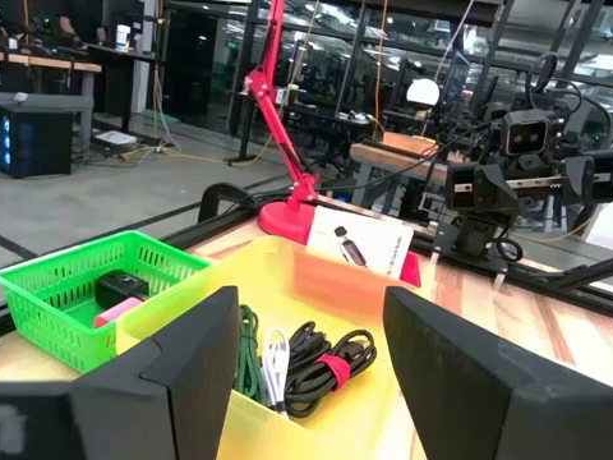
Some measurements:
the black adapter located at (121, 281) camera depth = 377 mm.
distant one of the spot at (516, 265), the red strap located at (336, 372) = The spot at (516, 265).
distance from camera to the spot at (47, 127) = 3014 mm.
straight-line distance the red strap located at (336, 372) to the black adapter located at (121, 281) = 213 mm.
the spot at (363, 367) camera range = 372 mm.
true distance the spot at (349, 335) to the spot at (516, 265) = 486 mm.
